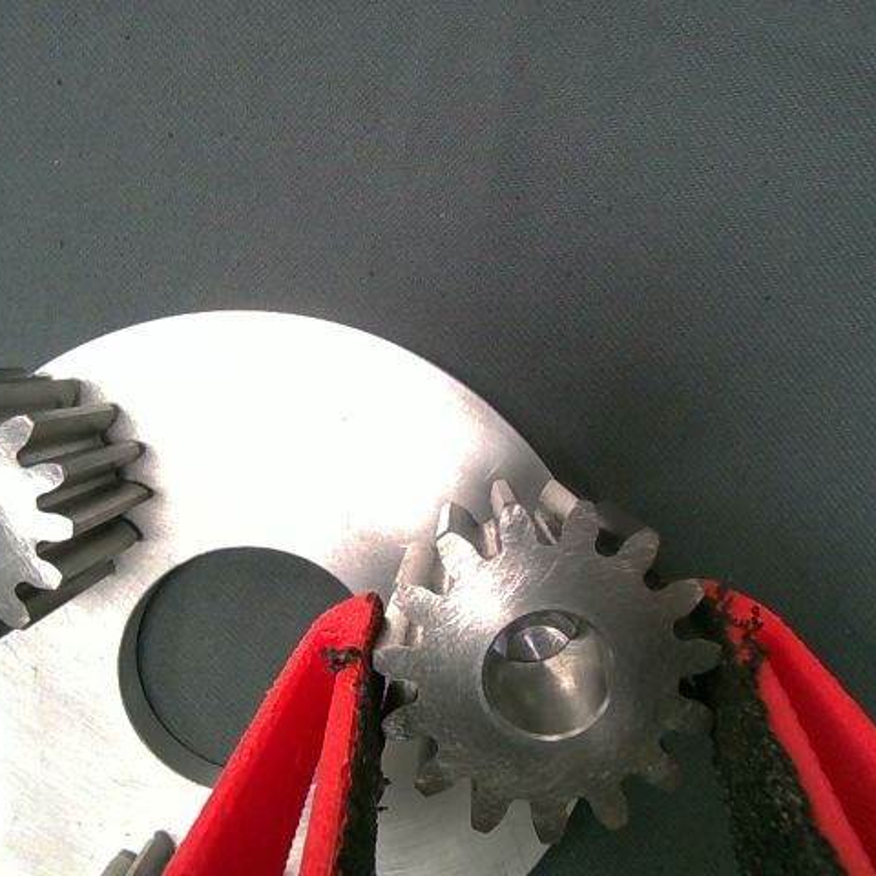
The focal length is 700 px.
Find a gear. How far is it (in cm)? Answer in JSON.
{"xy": [570, 721], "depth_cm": 8.3}
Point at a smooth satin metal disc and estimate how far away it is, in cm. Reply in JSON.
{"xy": [302, 437], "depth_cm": 12.9}
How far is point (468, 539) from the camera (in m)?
0.085
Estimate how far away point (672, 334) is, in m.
0.136
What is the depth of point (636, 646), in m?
0.082
